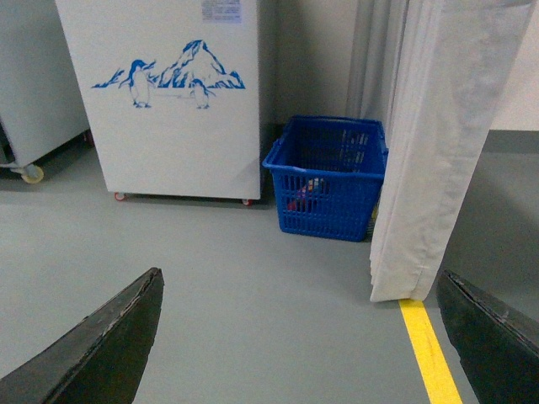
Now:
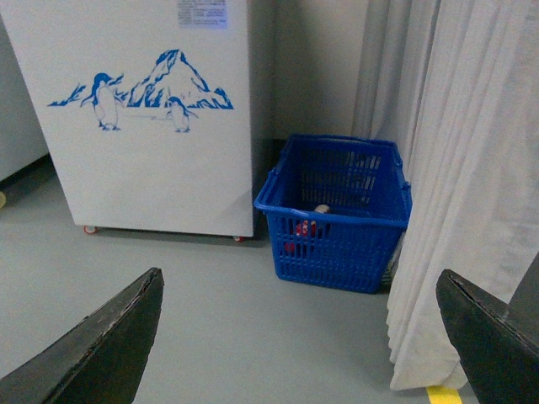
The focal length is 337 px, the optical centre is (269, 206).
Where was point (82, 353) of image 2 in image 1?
on the gripper
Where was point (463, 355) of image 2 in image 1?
on the gripper
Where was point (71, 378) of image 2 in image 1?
on the gripper
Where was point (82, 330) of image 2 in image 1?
on the gripper
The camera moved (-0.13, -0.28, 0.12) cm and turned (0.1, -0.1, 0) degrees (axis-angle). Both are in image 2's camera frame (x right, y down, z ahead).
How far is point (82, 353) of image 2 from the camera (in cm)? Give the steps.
Match in image 1: it moves with the camera, so can't triangulate
Estimated depth ≈ 6.7 cm
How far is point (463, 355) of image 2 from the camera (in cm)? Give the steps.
Match in image 1: it moves with the camera, so can't triangulate
Estimated depth ≈ 8.8 cm
